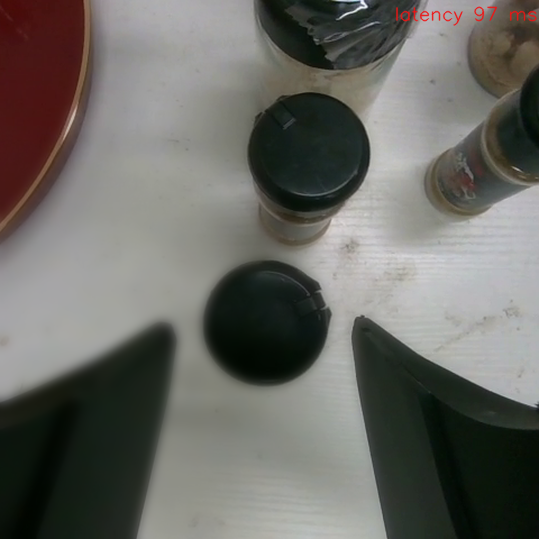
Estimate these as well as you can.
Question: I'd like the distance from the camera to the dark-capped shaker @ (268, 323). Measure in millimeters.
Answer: Somewhere near 143 mm.

